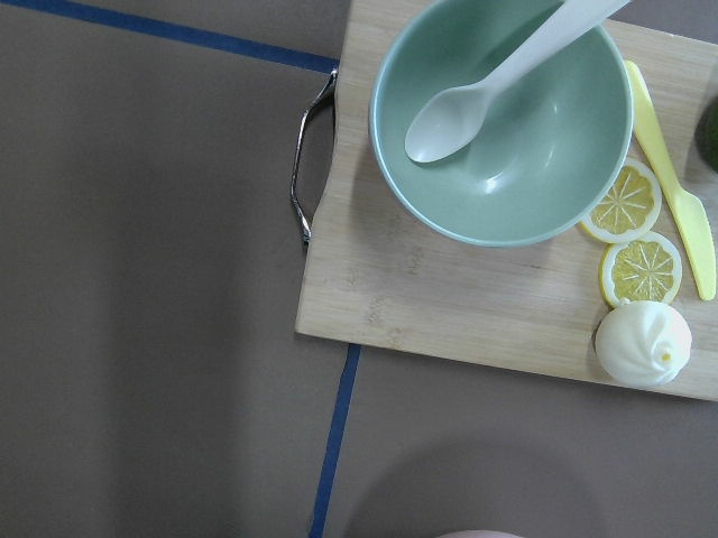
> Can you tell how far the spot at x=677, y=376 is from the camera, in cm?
36.8cm
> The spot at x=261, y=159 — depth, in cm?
34.3cm
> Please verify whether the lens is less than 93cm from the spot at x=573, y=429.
Yes
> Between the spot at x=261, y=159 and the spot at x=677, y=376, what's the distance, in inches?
12.9in
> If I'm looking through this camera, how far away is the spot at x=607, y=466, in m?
0.377m
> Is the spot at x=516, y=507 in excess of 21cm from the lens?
Yes
